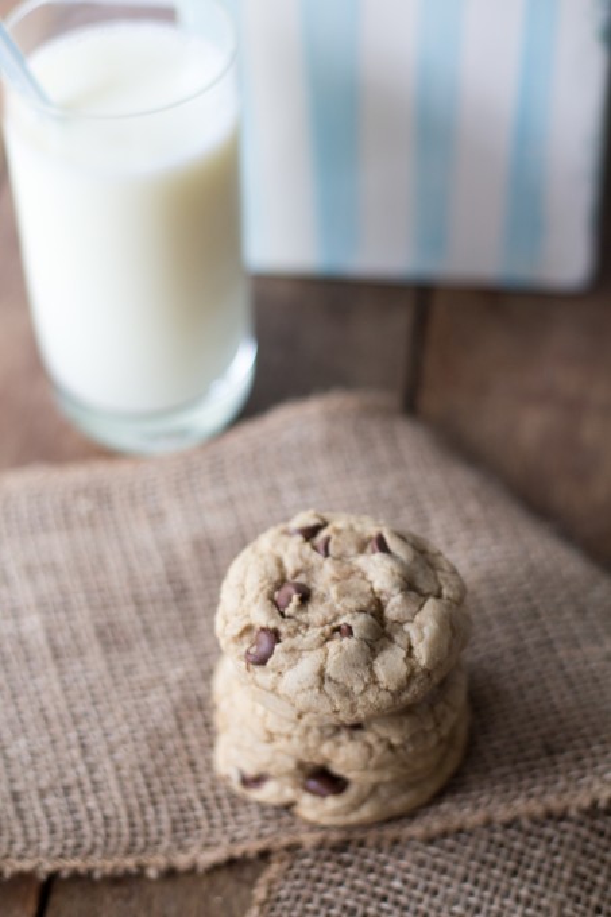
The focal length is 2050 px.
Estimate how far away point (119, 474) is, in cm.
69.3
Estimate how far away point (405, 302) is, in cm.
79.6
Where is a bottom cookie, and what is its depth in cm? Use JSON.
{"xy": [341, 792], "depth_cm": 58.5}
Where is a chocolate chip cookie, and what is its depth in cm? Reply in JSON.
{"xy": [340, 616], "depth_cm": 55.4}
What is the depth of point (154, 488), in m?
0.689
